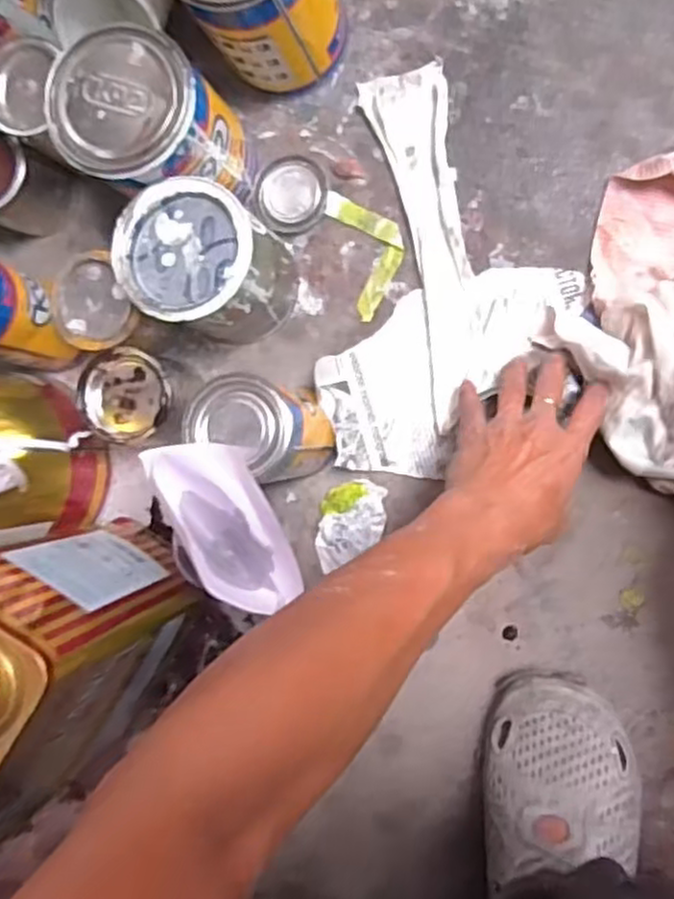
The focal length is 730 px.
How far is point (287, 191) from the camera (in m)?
0.601
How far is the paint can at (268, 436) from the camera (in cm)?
52.6
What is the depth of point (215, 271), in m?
0.506
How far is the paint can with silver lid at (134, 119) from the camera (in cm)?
55.3
